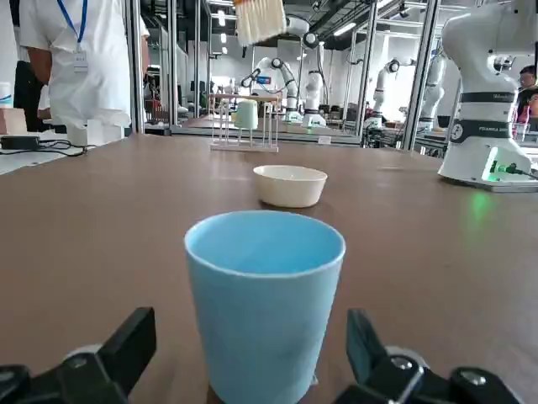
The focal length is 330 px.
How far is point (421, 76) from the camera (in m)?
1.419
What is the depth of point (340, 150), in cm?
127.5
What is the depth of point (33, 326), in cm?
21.1
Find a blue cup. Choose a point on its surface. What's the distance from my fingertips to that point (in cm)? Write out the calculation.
Where the fingertips would meet: at (253, 312), depth ≈ 15.6 cm
Blue cup: at (264, 267), depth ≈ 19.6 cm
Forward = object depth - fingertip depth = 19.6 - 15.6 = 4.0 cm
Right of the fingertips ≈ 0.5 cm
Down from the fingertips ≈ -1.4 cm
Distance = √(forward² + right² + down²) = √(4.0² + 0.5² + (-1.4)²) = 4.3 cm
